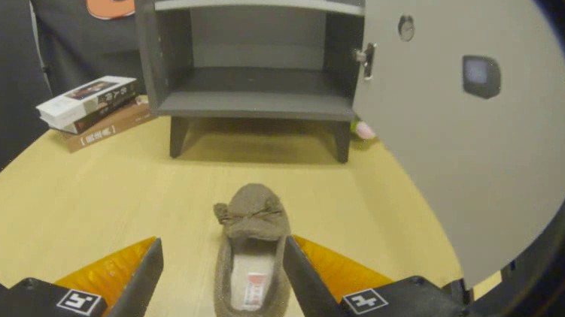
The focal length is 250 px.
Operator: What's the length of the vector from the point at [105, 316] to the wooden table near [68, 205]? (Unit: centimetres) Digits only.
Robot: 38.2
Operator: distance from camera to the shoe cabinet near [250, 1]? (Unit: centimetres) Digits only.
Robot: 27.9
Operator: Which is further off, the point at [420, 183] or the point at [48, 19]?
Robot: point at [48, 19]
